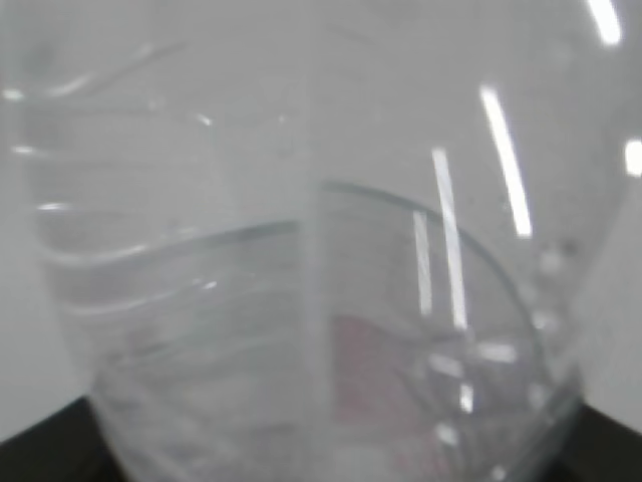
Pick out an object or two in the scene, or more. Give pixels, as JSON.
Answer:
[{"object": "bottle", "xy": [302, 302]}]

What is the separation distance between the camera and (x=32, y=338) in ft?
1.298

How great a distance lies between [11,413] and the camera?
0.377 m

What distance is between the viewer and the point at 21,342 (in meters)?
0.395

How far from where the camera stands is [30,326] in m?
0.399
